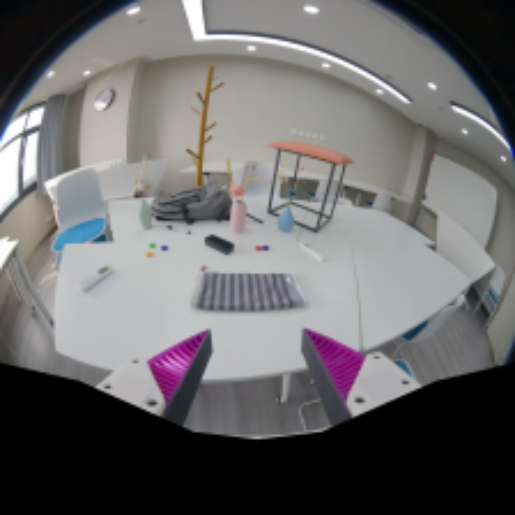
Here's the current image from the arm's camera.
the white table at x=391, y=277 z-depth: 84.3 cm
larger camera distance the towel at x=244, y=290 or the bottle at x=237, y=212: The bottle
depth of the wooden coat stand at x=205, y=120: 121.8 cm
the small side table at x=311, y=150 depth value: 88.5 cm
